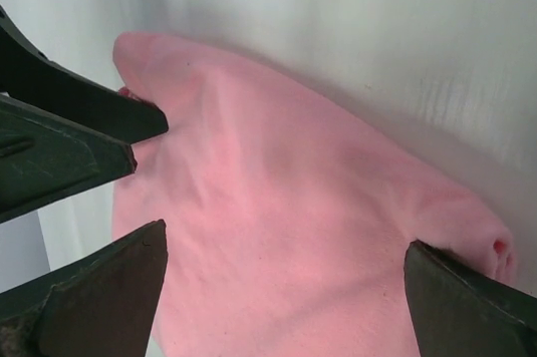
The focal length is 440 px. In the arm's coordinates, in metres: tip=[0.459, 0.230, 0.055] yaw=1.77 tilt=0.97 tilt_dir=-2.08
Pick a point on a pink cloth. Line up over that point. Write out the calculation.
Pink cloth: pixel (294, 201)
Going straight down, the gripper lands at: (332, 226)
Error right in the picture ≈ -0.019 m
Error up in the picture ≈ 0.005 m
Picture right, in the arm's axes = (cos(yaw), sin(yaw)) = (cos(1.77), sin(1.77)) = (-0.198, 0.980)
Picture up, in the arm's axes = (-sin(yaw), cos(yaw)) = (-0.980, -0.198)
Move = error right * picture right + error up * picture up = -0.019 * (-0.198, 0.980) + 0.005 * (-0.980, -0.198) = (-0.001, -0.020) m
New position = tip + move = (0.459, 0.230) + (-0.001, -0.020) = (0.458, 0.210) m
Distance to move = sqrt((-0.001)^2 + (-0.020)^2) = 0.02002 m
Lined up before the move (within 0.02 m)? 0.02002 >= 0.02, so no
